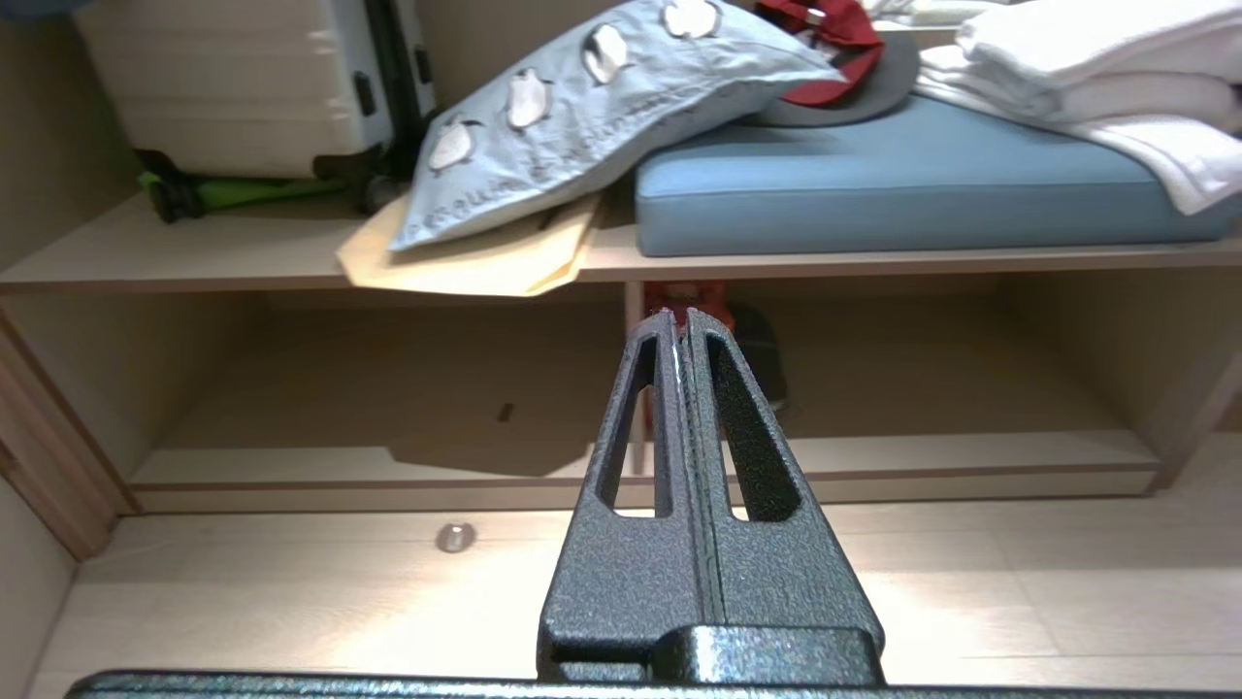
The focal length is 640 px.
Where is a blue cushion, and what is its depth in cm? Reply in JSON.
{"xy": [933, 178], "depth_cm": 71.8}
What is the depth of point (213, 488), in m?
0.959
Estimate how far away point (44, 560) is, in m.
0.874
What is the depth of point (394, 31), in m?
0.838
